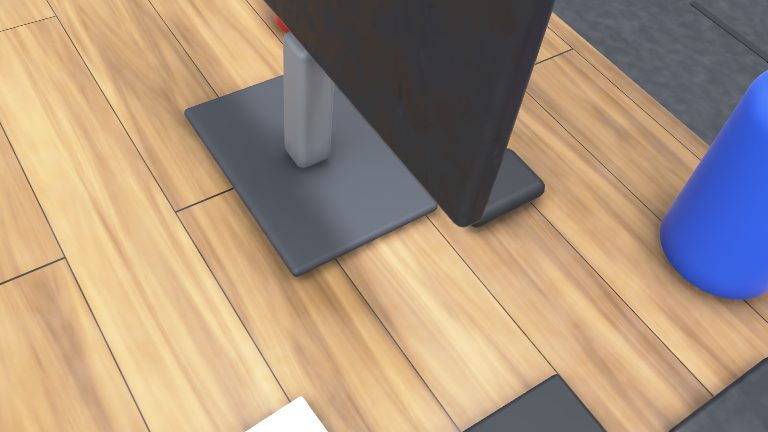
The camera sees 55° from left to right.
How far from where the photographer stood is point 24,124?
100.1 centimetres

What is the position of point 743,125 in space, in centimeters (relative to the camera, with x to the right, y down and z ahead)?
(38.9, -9.8, 79.3)

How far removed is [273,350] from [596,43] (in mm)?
1939

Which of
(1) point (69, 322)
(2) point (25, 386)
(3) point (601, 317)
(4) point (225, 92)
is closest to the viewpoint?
(2) point (25, 386)

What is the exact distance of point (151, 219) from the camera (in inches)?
36.44

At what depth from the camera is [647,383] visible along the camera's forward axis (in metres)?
0.852

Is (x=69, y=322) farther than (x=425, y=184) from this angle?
Yes

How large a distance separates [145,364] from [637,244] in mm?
636

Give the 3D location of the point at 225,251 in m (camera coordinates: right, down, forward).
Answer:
(-0.196, 0.044, 0.907)

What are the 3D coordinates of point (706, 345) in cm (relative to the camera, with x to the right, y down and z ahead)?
(39.2, 15.7, 89.1)

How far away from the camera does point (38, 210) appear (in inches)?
36.12

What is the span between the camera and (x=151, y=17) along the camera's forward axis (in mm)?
1162

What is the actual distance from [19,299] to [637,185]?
32.10 inches

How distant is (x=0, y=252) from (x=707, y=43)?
2.326m

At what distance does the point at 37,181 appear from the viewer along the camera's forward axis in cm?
94.5

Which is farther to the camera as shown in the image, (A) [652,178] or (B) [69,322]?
(A) [652,178]

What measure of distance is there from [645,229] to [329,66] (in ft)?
1.627

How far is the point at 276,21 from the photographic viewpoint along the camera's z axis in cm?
117.5

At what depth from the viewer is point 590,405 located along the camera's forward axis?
828mm

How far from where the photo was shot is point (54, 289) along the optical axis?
2.796 ft

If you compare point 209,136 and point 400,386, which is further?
point 209,136

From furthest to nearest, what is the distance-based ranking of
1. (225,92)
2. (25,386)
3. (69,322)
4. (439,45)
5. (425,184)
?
(225,92) > (69,322) > (25,386) > (425,184) > (439,45)

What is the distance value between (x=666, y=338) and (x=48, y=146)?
0.834 meters
